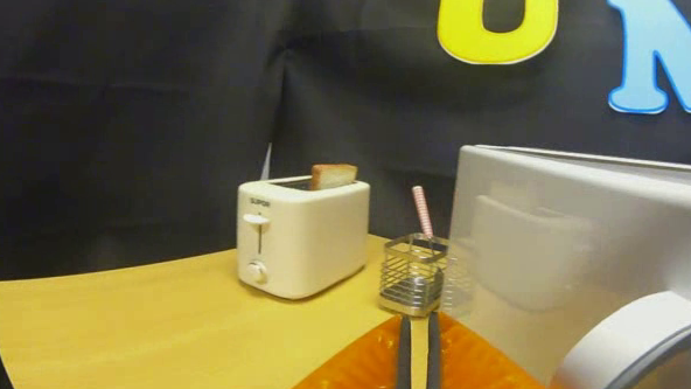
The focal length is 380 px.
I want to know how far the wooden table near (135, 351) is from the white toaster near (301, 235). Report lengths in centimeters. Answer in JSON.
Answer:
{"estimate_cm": 28.2}
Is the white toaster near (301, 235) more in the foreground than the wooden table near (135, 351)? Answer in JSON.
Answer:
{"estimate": false}
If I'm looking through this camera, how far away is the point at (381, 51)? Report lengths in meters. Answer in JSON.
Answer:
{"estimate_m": 0.829}
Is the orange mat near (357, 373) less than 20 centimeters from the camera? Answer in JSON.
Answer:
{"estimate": true}
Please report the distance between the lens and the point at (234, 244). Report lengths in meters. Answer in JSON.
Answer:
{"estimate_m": 1.018}
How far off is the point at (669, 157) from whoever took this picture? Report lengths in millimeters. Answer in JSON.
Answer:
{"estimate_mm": 473}
